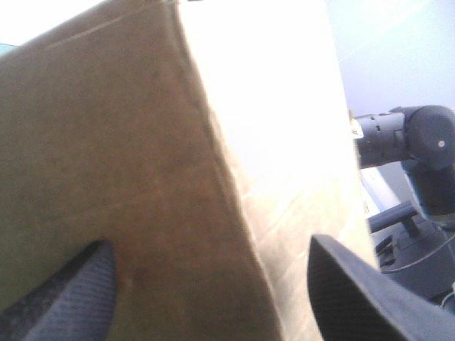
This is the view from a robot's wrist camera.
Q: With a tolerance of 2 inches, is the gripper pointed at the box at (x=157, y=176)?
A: yes
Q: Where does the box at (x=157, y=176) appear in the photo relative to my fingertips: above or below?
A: above
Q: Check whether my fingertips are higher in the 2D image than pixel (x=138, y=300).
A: yes
